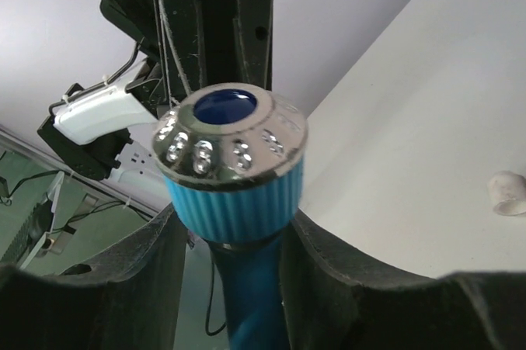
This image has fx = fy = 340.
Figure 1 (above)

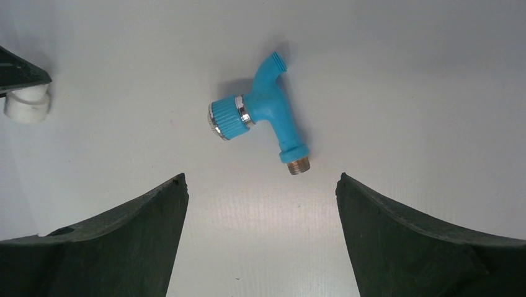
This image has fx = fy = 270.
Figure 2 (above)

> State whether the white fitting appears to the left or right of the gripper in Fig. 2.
left
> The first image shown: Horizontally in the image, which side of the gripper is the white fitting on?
right
